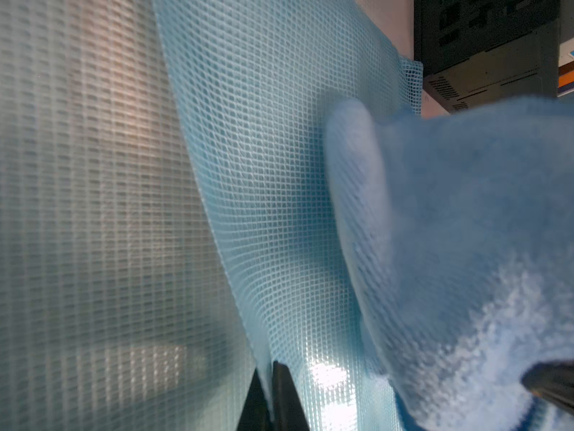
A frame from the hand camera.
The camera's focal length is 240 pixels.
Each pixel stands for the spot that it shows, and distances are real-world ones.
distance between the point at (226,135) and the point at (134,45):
3.4cm
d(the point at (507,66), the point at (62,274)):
32.6cm
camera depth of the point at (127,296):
6.7cm
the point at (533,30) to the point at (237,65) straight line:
22.9cm
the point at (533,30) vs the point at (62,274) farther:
the point at (533,30)
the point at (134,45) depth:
6.9cm
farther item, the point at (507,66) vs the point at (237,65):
the point at (507,66)
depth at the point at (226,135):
8.6cm
